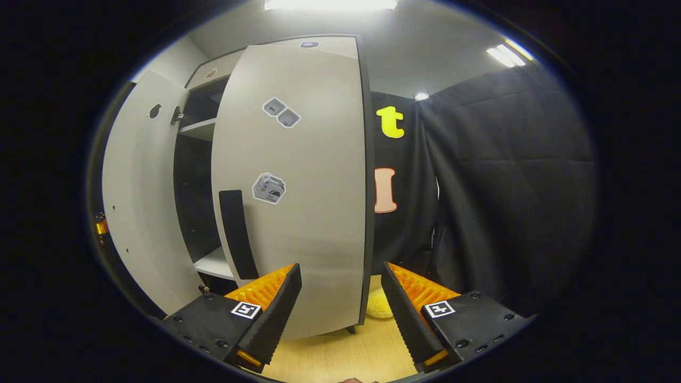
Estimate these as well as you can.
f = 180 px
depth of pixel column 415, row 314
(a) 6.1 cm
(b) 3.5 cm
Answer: a
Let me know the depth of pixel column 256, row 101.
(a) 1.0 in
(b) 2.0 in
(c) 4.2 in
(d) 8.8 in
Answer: d
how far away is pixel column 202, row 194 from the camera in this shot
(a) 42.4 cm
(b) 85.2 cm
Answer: a
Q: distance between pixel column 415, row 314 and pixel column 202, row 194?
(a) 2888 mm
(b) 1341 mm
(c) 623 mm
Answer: c
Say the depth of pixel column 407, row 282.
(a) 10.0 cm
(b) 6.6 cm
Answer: a
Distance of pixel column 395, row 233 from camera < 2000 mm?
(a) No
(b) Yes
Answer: b
